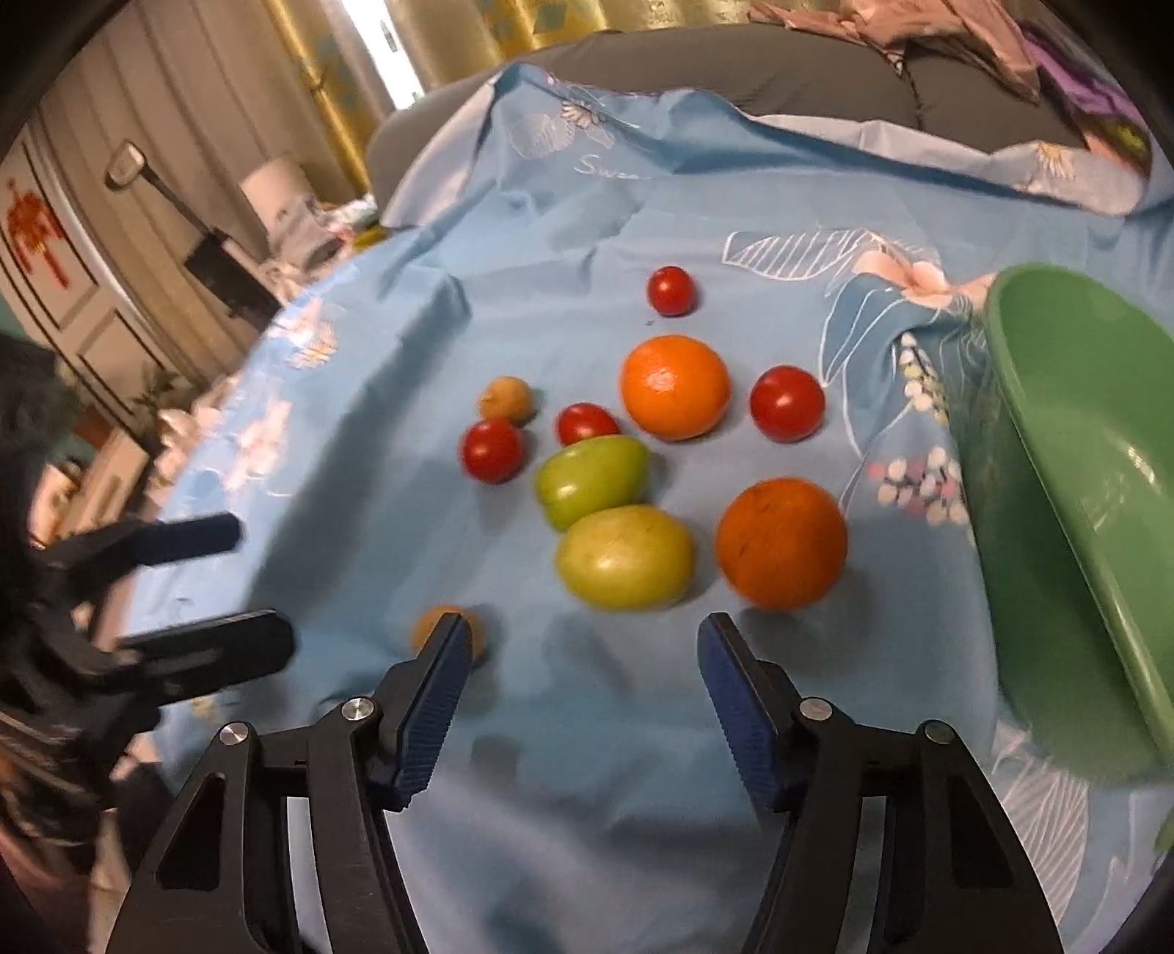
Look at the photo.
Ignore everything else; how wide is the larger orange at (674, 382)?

4.3 centimeters.

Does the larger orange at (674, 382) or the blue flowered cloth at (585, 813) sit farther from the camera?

The larger orange.

